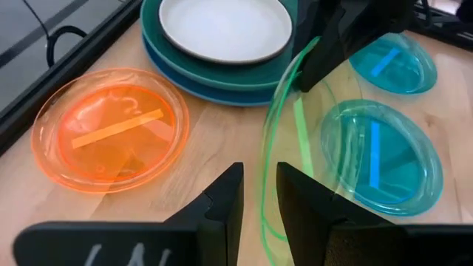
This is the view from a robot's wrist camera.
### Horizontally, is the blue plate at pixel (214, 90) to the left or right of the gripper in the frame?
Left.

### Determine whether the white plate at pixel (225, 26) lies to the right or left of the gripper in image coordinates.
Left.

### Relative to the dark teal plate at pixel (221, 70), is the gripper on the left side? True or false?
False.

